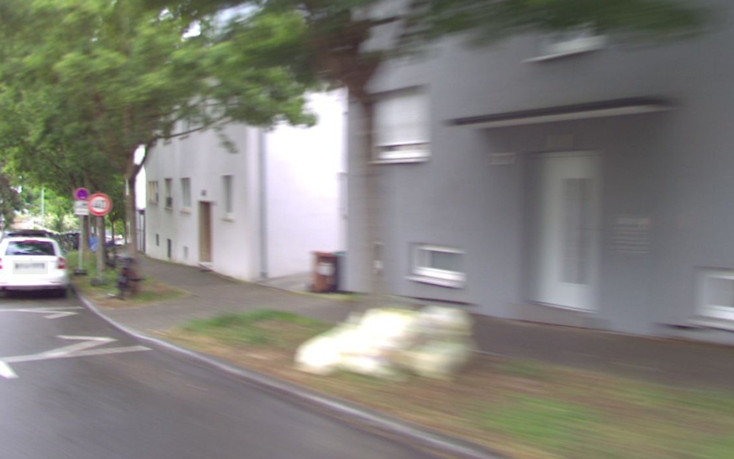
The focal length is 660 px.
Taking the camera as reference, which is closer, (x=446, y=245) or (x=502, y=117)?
(x=502, y=117)

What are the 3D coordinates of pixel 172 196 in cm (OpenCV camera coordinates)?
(-868, -144, 2878)

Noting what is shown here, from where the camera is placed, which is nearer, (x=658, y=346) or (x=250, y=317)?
(x=658, y=346)

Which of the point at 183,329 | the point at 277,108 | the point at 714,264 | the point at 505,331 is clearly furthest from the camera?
the point at 277,108

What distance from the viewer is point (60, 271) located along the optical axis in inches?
600

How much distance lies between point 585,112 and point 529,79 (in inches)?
41.8

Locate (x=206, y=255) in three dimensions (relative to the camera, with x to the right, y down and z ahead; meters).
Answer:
(-5.78, 0.90, 23.37)

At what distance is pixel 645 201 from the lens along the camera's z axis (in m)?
7.78

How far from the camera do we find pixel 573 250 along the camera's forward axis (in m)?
8.81

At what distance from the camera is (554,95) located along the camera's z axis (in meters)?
8.73

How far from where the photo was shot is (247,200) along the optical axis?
17.6 meters

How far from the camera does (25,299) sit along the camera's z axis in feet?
49.5

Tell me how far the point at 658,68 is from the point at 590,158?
53.5 inches

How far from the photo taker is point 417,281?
10953 mm

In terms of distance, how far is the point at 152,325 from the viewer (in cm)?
1066

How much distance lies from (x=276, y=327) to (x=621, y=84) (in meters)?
5.36

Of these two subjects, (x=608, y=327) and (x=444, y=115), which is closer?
(x=608, y=327)

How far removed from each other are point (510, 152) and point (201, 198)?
50.7 ft

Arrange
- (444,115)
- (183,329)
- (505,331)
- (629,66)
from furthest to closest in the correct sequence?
(444,115) > (183,329) > (505,331) > (629,66)

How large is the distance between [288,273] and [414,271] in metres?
7.62

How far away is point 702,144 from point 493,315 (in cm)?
364

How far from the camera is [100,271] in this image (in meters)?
20.8

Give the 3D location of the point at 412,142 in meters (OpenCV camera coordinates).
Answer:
(0.77, -1.48, 11.48)
